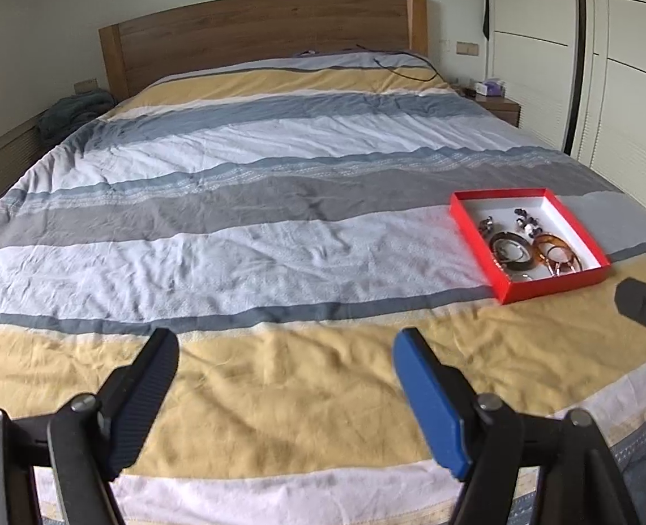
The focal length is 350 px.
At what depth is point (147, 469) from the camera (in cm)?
24.2

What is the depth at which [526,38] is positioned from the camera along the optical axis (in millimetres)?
1399

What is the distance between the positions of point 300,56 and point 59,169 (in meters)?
1.277

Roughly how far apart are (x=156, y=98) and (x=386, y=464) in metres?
1.564

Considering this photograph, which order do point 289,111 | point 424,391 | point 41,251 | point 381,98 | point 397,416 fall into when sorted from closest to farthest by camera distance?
1. point 424,391
2. point 397,416
3. point 41,251
4. point 289,111
5. point 381,98

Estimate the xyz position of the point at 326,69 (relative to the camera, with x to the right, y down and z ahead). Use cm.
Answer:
(3.3, -87.6, 141.5)

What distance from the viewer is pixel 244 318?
1.258 ft

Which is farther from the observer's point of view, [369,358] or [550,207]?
[550,207]

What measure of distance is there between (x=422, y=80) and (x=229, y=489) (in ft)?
5.403

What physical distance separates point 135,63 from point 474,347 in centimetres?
203.0

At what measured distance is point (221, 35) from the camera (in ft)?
4.913

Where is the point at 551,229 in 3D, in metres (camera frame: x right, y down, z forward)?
(0.394, -0.048, 0.502)

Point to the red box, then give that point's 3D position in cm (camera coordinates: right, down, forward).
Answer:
(473, 231), at (21.4, -4.0, 45.9)

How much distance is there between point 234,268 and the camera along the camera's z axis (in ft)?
1.478

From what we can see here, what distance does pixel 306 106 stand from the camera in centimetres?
111.8

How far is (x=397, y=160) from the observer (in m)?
0.721

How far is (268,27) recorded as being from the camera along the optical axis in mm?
1517

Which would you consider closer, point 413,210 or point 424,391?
point 424,391
